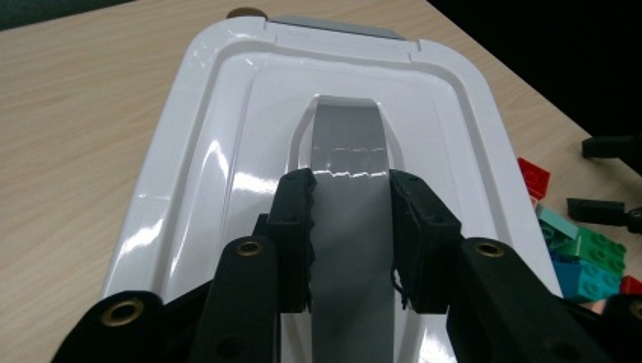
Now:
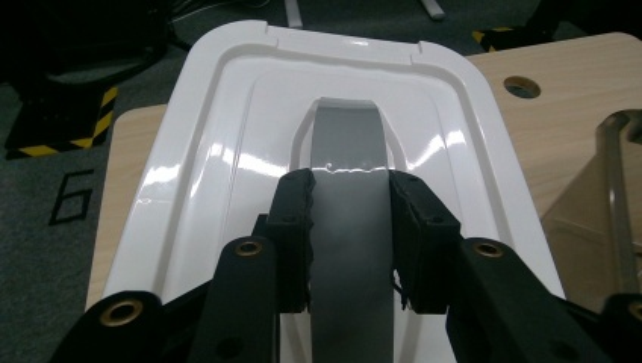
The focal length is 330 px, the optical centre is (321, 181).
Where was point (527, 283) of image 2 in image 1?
on the gripper
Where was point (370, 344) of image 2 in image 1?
moved
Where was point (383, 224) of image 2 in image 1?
moved
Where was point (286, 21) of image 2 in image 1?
out of view
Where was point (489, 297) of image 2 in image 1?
on the gripper
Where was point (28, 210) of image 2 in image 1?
out of view
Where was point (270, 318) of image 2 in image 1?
on the gripper
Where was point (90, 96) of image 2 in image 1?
out of view
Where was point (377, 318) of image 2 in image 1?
moved
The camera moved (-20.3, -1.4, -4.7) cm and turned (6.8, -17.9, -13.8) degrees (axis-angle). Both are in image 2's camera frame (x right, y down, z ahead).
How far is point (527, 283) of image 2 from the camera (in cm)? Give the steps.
Match in image 1: it moves with the camera, so can't triangulate
Estimated depth: about 6.1 cm
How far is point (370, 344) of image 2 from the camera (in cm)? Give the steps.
Match in image 1: it moved, so can't triangulate
Estimated depth: about 10.2 cm
